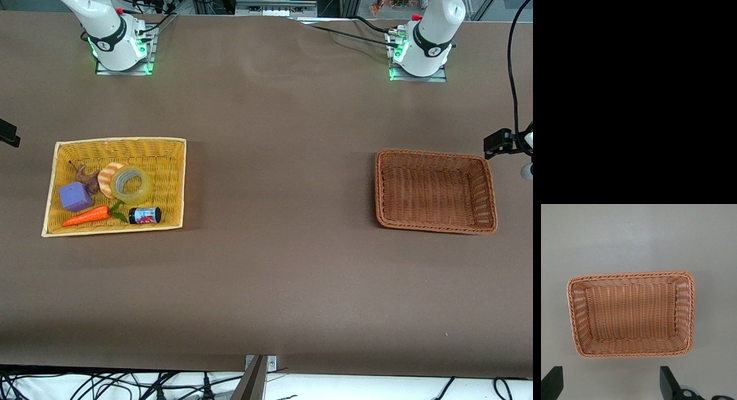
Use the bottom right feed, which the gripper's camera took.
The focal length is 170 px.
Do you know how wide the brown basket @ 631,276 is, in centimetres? 24.1 centimetres
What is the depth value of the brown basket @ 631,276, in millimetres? 429 millimetres
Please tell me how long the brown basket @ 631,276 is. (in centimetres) 34.0 centimetres
